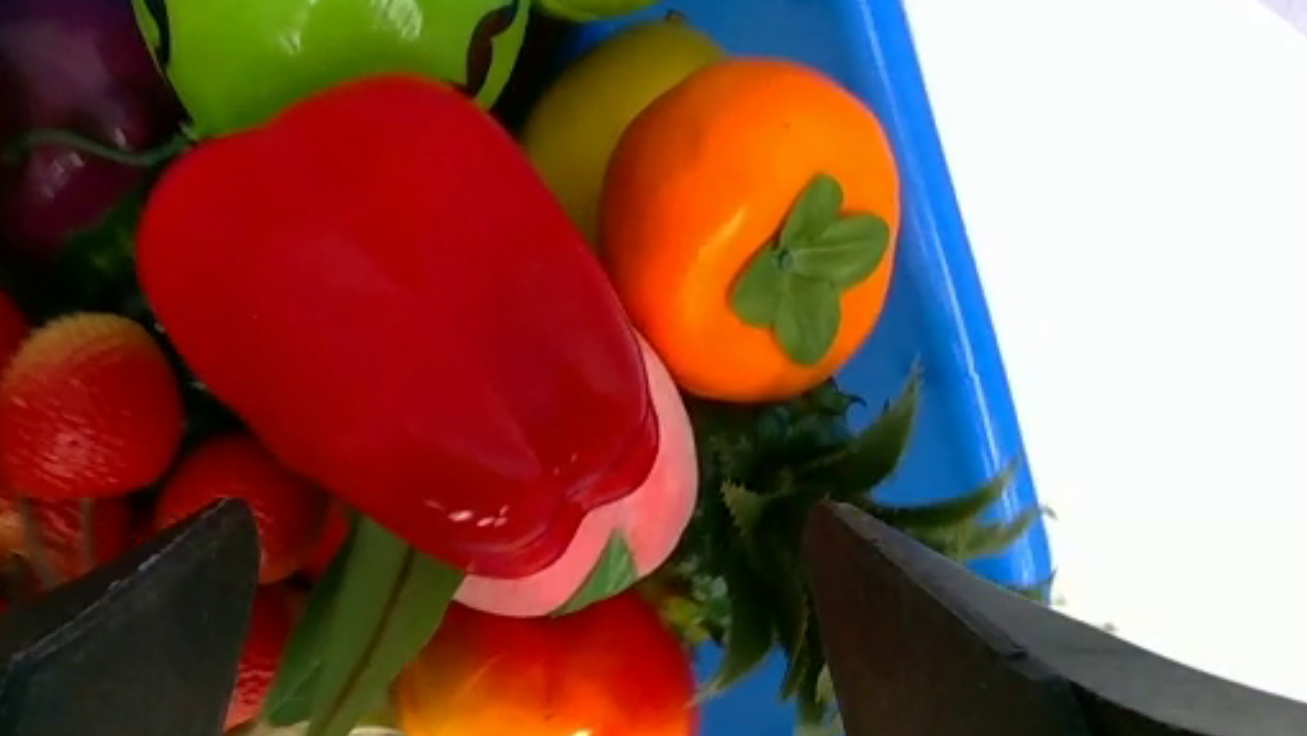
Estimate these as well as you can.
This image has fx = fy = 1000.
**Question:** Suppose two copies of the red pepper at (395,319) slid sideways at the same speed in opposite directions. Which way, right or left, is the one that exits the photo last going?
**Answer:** right

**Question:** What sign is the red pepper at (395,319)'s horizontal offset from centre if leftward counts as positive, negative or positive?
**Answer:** positive

